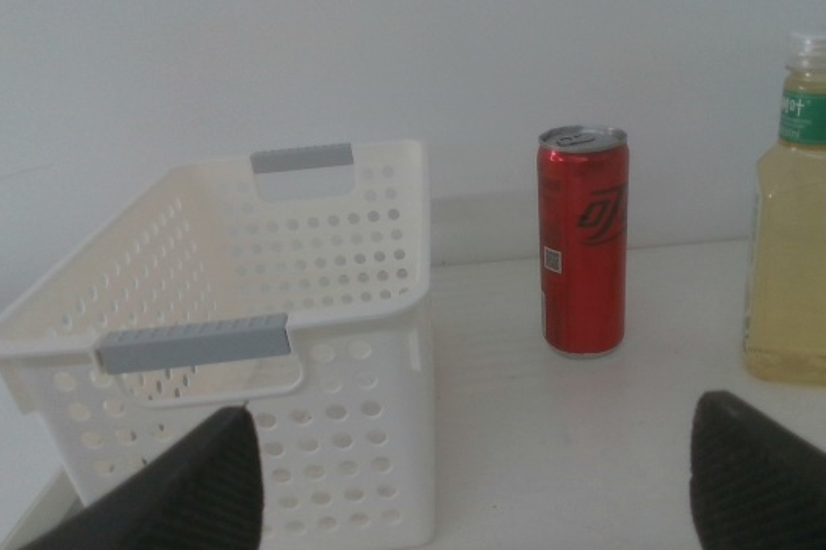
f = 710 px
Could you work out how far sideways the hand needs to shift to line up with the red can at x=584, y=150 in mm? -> Right by 72mm
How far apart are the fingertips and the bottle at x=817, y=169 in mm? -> Approx. 330mm
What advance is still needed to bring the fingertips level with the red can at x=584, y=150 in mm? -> Approx. 306mm
